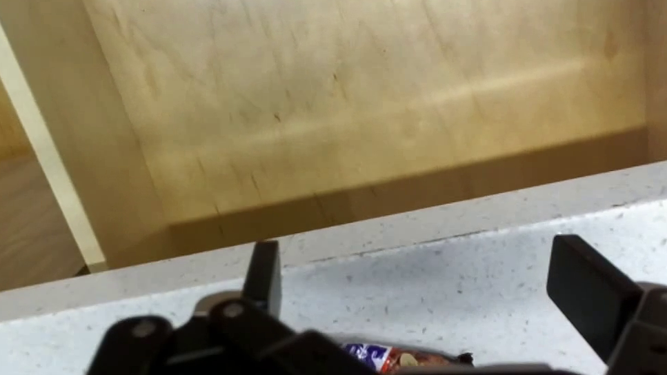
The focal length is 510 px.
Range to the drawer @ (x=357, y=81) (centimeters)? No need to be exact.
The drawer @ (x=357, y=81) sits about 34 cm away.

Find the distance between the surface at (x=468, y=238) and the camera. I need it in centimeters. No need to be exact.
21 cm, roughly.

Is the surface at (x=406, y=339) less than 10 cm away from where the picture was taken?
nope

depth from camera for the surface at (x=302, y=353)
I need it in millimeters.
It's about 92 mm away.

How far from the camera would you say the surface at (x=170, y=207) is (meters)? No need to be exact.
The camera is 0.37 m from the surface at (x=170, y=207).

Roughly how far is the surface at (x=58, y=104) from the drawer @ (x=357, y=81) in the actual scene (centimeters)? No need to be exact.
18 cm

